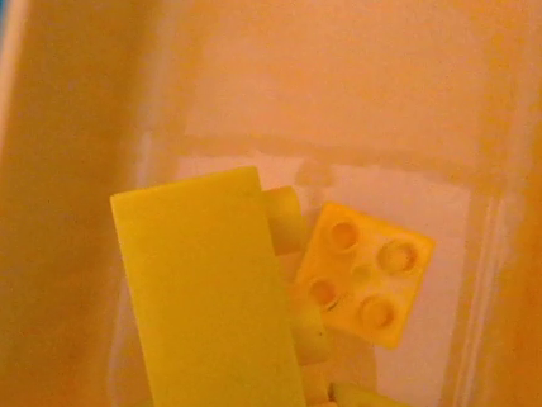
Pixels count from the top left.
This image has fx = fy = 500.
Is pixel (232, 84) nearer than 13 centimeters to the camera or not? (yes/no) no
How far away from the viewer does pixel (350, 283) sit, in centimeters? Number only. 13.1
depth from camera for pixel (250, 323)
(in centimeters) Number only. 6.5
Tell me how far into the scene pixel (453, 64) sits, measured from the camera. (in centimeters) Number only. 17.7
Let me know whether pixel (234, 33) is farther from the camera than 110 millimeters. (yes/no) yes
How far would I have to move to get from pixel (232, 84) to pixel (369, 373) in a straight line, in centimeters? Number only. 11.5
